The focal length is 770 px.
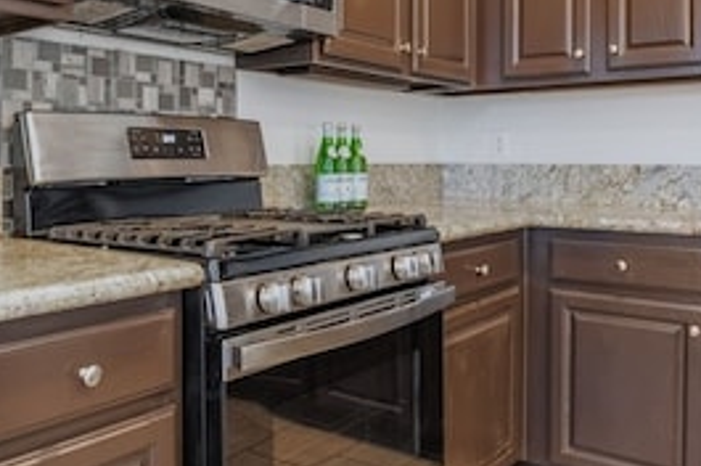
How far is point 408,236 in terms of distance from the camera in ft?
5.98

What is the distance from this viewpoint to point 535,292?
2.54 meters

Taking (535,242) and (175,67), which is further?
(535,242)

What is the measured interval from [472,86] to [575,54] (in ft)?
1.23

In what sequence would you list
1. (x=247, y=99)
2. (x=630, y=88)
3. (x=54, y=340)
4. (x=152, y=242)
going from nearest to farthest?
(x=54, y=340), (x=152, y=242), (x=247, y=99), (x=630, y=88)

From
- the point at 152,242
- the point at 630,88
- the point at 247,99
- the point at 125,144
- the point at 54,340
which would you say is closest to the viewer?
the point at 54,340

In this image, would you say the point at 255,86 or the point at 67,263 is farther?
the point at 255,86

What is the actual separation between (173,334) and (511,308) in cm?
142

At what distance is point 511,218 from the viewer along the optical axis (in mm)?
2452

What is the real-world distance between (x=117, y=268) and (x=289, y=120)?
1333 millimetres

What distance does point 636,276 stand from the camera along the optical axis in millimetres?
2372

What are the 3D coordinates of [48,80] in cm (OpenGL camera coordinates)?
(-72, 36, -174)

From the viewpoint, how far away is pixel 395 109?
3.02 m

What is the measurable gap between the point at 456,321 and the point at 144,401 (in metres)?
1.09

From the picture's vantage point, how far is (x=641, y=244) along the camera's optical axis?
2.36 meters

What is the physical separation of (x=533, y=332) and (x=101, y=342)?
1683mm

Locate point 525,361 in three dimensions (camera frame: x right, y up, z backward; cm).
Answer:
(55, -40, -256)

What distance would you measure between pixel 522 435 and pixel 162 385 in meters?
1.60

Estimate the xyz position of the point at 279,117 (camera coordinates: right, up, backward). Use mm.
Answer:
(-238, 379, -2449)

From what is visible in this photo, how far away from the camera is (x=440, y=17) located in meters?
2.63

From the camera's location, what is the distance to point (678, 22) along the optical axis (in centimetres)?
253

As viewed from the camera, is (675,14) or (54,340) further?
(675,14)

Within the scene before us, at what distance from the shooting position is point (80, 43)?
1814 millimetres
